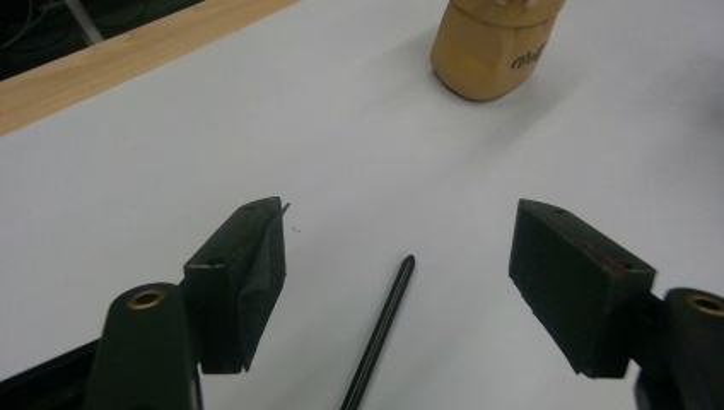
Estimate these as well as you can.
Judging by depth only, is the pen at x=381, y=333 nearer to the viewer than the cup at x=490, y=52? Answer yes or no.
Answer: yes
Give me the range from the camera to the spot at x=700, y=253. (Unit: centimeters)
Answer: 21.8 cm.
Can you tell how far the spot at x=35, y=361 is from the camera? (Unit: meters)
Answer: Roughly 0.180 m from the viewpoint.
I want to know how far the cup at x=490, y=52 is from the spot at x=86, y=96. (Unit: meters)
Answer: Somewhere around 0.324 m.
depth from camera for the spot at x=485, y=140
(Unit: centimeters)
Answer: It's 26.2 cm away.
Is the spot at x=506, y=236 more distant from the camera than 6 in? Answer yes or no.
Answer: yes
